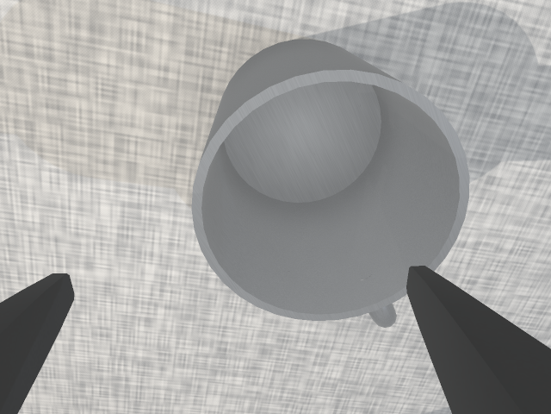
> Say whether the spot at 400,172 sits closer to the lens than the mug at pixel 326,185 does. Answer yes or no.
Yes
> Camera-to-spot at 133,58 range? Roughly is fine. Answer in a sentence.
It's about 195 mm away.
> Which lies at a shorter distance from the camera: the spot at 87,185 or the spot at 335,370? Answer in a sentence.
The spot at 87,185 is closest.
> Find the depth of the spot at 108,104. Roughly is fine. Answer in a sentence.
The camera is 204 mm from the spot at 108,104.
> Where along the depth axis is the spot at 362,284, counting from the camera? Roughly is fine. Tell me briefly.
Around 157 mm.
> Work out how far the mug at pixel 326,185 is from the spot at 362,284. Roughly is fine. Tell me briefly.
Approximately 78 mm.
